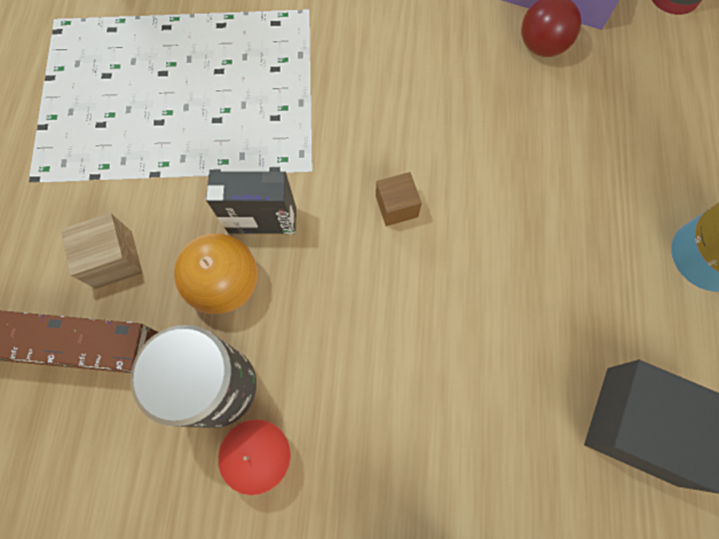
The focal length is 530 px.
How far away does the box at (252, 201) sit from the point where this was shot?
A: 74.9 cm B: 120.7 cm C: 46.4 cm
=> C
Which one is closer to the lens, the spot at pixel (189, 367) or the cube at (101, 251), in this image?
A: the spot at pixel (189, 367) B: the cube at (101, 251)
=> A
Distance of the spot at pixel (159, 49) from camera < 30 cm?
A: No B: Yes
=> A
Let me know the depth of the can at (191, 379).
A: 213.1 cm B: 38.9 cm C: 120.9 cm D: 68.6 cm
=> B
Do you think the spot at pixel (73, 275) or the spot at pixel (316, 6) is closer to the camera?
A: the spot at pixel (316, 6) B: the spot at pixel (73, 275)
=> B
